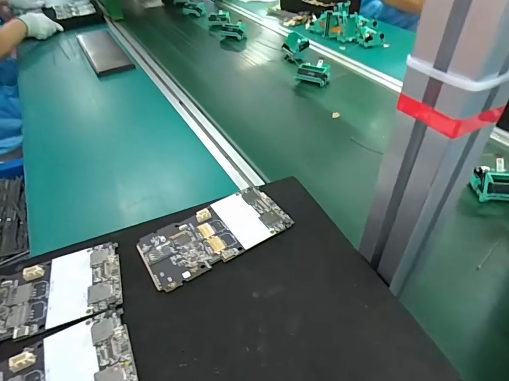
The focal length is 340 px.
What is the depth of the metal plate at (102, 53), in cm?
101.3
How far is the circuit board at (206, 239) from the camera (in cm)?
30.7
